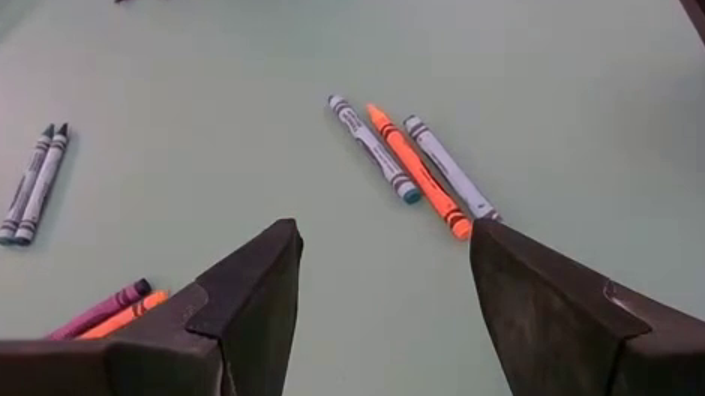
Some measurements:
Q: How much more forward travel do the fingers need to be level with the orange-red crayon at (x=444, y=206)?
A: 0.104 m
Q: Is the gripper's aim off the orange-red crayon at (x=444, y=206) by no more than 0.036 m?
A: no
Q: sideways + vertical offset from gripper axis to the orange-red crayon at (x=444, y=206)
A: 0.037 m right, 0.039 m down
